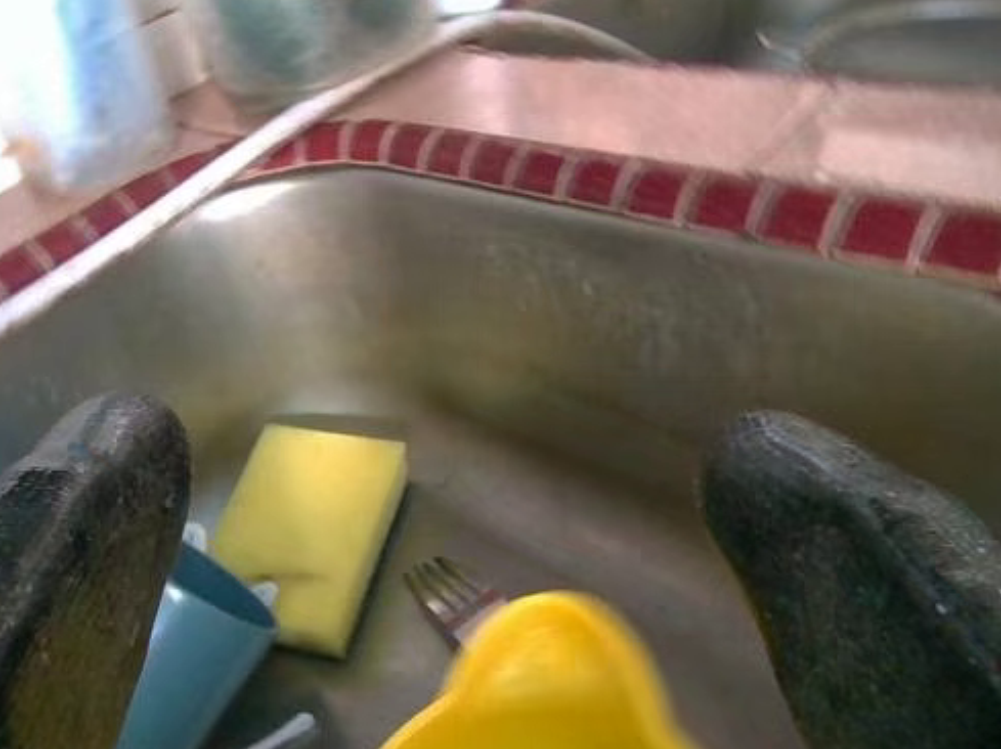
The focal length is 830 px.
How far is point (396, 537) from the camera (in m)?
0.356
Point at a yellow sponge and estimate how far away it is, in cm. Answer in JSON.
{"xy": [318, 494], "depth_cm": 34.5}
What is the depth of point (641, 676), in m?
0.224
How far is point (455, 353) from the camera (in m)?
0.333
